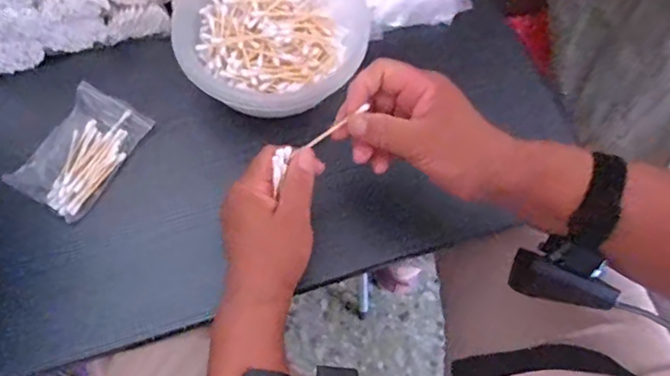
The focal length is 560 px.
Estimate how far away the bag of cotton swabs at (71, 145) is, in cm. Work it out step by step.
Opposite edges: (119, 99), (39, 202)
Actual size ~ 11.7 cm
Size in pixels = sqrt((119 - 39)**2 + (202 - 99)**2) = 130 px
Distance from the camera = focal length * actual size / size in pixels = 560 * 11.7 / 130 = 50.4 cm
